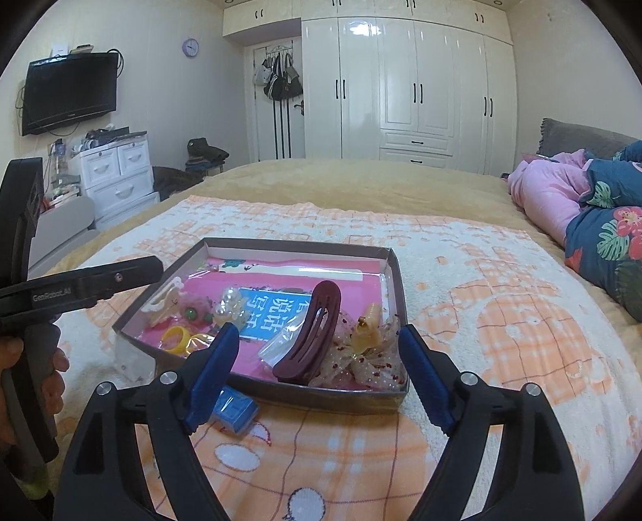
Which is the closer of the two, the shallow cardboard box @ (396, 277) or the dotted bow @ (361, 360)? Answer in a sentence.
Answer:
The nearer one is the dotted bow.
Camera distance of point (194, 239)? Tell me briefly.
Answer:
46.2cm, roughly.
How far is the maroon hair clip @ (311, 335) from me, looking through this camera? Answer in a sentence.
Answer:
The maroon hair clip @ (311, 335) sits about 21.4cm away.
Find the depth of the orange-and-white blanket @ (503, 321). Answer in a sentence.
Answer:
Its depth is about 24.3cm.
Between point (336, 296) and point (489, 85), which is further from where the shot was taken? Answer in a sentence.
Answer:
Point (489, 85) lies farther out.
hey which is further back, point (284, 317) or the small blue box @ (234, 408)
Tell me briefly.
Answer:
Looks like point (284, 317).
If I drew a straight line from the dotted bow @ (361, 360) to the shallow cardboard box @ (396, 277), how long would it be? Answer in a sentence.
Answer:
I'd say 12.9cm.
